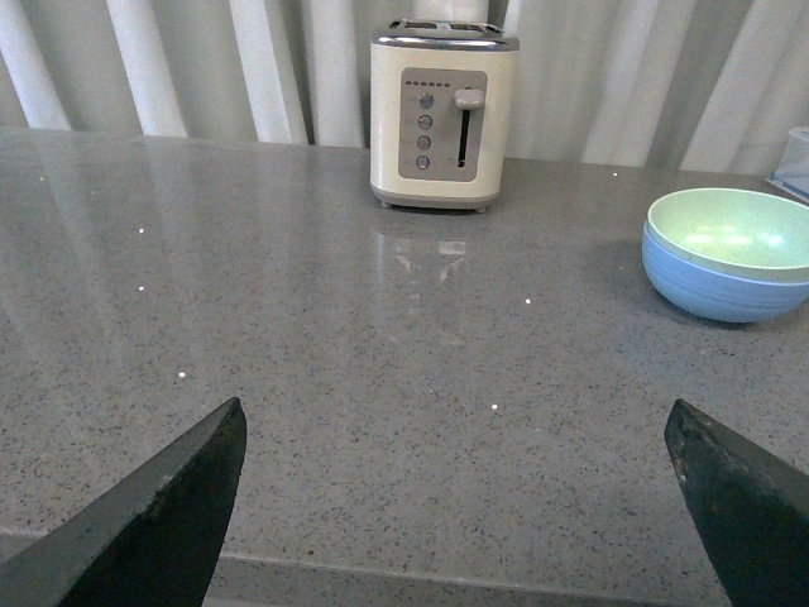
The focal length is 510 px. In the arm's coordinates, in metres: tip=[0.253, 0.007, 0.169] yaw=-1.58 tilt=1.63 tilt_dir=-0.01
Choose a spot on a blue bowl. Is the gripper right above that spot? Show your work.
Blue bowl: pixel (709, 294)
Where the gripper would land: below the picture
Offset right in the picture ≈ 0.223 m
Offset up in the picture ≈ 0.258 m
Picture right, in the arm's axes = (cos(yaw), sin(yaw)) = (cos(-1.58), sin(-1.58)) = (-0.009, -1.000)
Picture up, in the arm's axes = (-sin(yaw), cos(yaw)) = (1.000, -0.009)
Move = offset right × picture right + offset up × picture up = 0.223 × (-0.009, -1.000) + 0.258 × (1.000, -0.009) = (0.256, -0.225) m
Goal = tip + move = (0.253, 0.007) + (0.256, -0.225) = (0.509, -0.218) m
Distance to move = √(0.256² + (-0.225)²) = 0.341 m
Lined up (within 0.02 m)? 0.341 ≥ 0.02, so no
